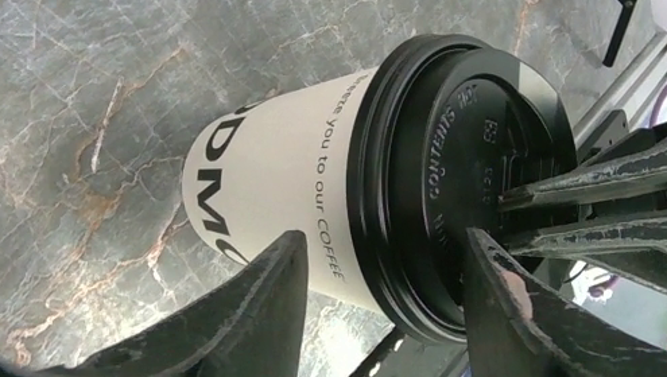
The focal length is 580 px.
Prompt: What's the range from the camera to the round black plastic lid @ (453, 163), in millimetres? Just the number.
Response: 144

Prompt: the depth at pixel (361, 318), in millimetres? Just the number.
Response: 297

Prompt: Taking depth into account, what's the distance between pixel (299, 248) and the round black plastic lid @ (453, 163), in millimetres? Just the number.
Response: 43

